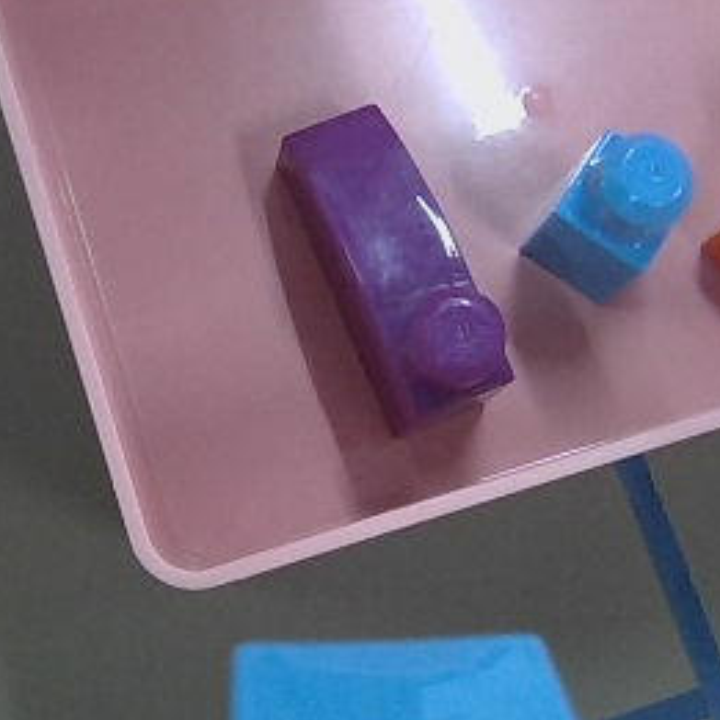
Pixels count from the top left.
**Looking at the tiny blue brick at (630, 191), how wide is it?**
The true width of the tiny blue brick at (630, 191) is 30 millimetres.

